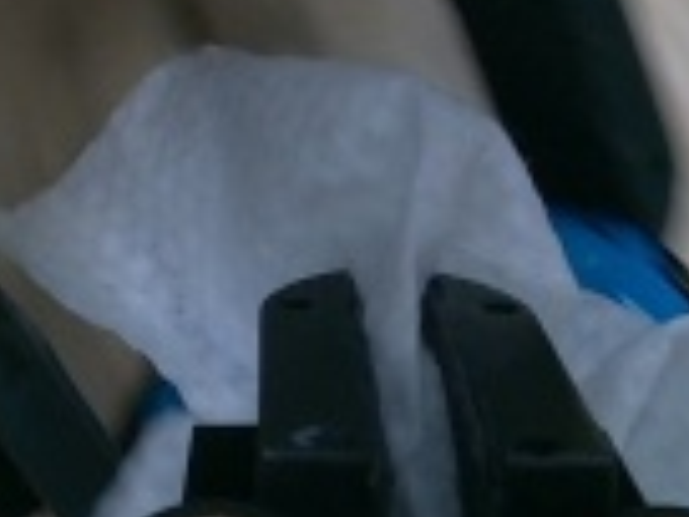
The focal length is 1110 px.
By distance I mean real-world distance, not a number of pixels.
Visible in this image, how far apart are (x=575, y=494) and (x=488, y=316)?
0.070 feet

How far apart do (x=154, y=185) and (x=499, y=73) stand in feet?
0.16

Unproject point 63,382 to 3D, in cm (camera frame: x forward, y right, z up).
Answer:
(10.4, -2.7, -1.2)

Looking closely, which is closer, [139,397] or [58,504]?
[58,504]

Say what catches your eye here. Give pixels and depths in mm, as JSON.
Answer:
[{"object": "blue car", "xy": [625, 255], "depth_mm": 130}]

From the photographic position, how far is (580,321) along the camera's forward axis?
97 mm

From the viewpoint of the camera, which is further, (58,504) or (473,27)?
(473,27)

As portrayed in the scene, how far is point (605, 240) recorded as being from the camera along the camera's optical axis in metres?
0.13

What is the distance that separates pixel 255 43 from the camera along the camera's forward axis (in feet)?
0.55

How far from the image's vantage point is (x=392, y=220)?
0.10 m

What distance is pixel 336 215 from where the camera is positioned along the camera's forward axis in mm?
98

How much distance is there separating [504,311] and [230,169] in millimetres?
31

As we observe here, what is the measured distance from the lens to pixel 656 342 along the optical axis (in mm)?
96

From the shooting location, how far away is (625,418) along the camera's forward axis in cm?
9.2

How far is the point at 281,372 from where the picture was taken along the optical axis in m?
0.08

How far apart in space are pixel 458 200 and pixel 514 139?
0.151ft

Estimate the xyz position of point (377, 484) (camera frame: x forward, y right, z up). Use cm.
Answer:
(7.0, 0.2, -1.4)
